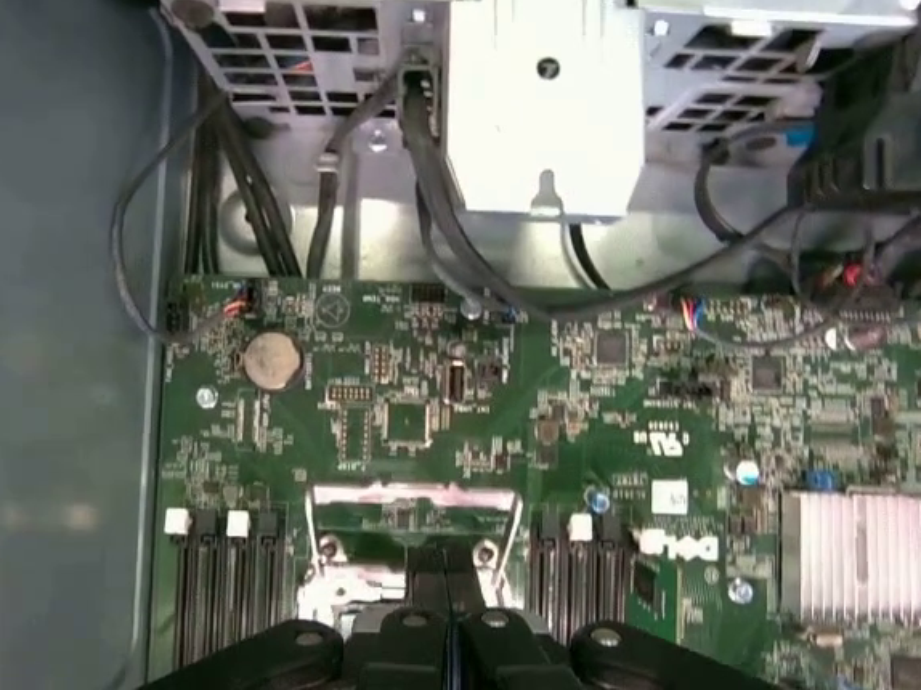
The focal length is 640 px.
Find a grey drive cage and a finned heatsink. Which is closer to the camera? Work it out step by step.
Grey drive cage: pixel (543, 81), depth ~ 15.4 cm
Finned heatsink: pixel (849, 556), depth ~ 21.9 cm
Comparison: 15.4 < 21.9
Closer to the camera: grey drive cage
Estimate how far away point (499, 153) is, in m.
0.15
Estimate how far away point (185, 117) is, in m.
0.23
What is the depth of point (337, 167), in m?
0.25
